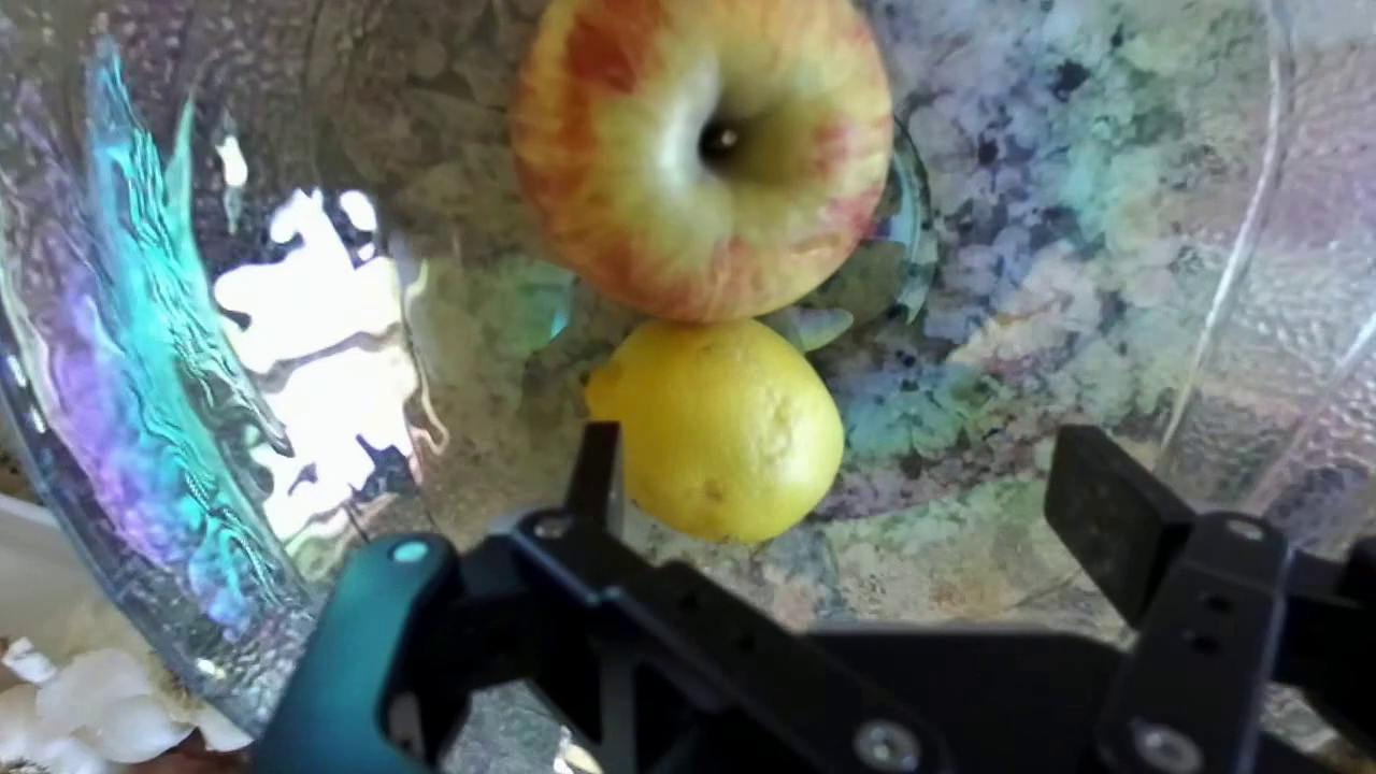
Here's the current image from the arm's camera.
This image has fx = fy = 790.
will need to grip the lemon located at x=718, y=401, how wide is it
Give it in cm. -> 6.1 cm
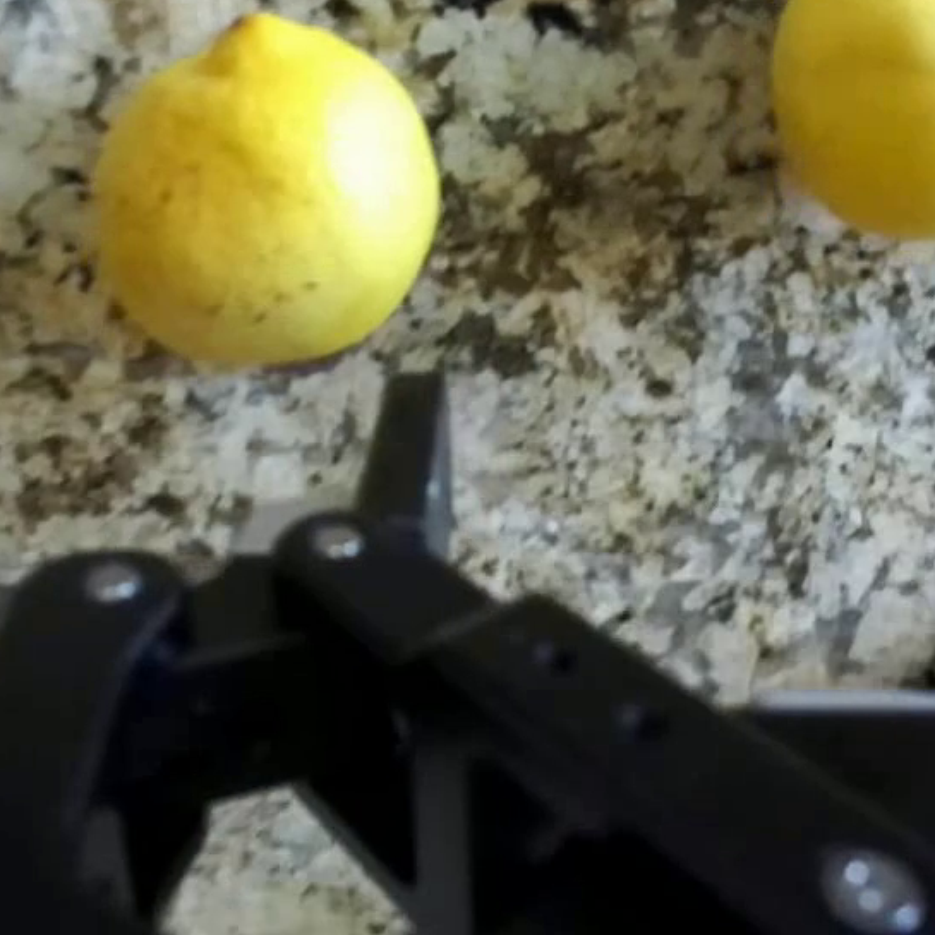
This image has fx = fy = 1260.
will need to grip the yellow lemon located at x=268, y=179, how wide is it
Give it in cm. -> 6.5 cm
